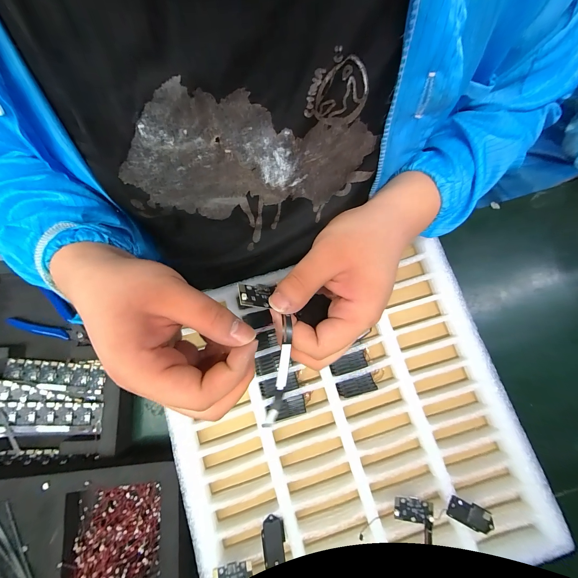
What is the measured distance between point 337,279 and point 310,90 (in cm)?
11.8

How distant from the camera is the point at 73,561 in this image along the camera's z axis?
0.272 meters

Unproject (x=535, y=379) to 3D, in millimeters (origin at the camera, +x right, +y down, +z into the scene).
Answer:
(429, 157, 449)

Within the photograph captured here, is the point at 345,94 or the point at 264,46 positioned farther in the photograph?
the point at 345,94

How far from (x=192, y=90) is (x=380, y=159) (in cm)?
13.9

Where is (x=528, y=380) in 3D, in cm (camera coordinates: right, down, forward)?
(42.2, 16.1, 45.5)

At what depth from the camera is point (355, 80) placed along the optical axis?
158 mm

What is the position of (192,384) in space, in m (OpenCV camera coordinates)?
(-0.054, 0.053, 0.144)

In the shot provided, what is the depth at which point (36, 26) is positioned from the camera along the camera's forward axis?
0.130 metres

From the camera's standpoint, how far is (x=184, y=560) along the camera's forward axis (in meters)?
0.271

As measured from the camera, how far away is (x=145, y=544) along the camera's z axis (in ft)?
0.923

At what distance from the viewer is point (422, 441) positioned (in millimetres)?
268

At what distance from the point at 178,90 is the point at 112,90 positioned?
39mm

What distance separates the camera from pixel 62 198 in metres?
0.222

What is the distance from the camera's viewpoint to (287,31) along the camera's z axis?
0.137 metres

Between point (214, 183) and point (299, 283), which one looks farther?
point (214, 183)

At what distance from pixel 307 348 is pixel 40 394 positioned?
0.385 metres

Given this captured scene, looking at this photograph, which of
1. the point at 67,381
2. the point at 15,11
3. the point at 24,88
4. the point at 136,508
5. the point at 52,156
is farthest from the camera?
the point at 67,381

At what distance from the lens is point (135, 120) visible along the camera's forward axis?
169mm

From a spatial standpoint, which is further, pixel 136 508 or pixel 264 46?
pixel 136 508

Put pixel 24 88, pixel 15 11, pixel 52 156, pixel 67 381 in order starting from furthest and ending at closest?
pixel 67 381, pixel 52 156, pixel 24 88, pixel 15 11

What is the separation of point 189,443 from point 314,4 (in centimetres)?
35.1

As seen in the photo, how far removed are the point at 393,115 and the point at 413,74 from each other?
2.2cm
